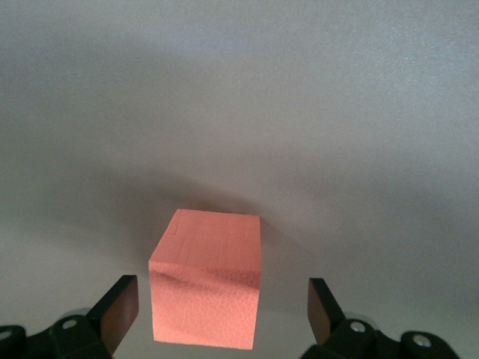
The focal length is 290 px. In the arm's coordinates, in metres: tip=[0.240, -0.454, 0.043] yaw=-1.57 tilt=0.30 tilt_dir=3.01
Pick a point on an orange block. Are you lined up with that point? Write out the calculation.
Orange block: at (206, 279)
Going straight down, the gripper lands at: (223, 292)
Error right in the picture ≈ -0.006 m
Error up in the picture ≈ 0.021 m
Picture right, in the arm's axes = (cos(yaw), sin(yaw)) = (cos(-1.57), sin(-1.57)) = (0.001, -1.000)
Picture up, in the arm's axes = (-sin(yaw), cos(yaw)) = (1.000, 0.001)
Move = error right × picture right + error up × picture up = -0.006 × (0.001, -1.000) + 0.021 × (1.000, 0.001) = (0.021, 0.006) m
Target = tip + move = (0.240, -0.454) + (0.021, 0.006) = (0.261, -0.448) m
Length of the move = √(0.021² + 0.006²) = 0.022 m
Lined up (within 0.02 m)? 0.022 ≥ 0.02, so no
